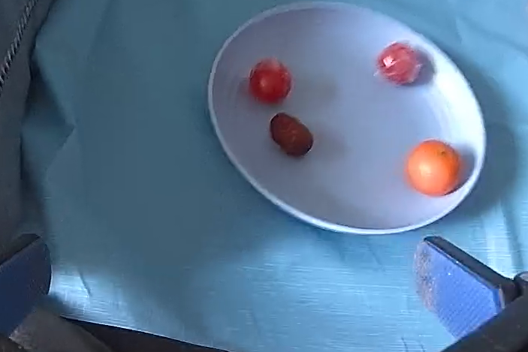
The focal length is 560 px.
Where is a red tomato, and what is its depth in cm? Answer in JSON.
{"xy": [270, 81], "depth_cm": 38.5}
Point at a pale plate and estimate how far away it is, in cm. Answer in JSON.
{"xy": [349, 213], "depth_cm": 34.5}
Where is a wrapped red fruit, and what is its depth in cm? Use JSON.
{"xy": [400, 62], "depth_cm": 41.1}
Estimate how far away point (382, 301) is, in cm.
31.8
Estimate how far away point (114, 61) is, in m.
0.41
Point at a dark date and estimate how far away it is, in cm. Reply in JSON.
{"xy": [291, 133], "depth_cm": 36.5}
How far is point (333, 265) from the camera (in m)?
0.33
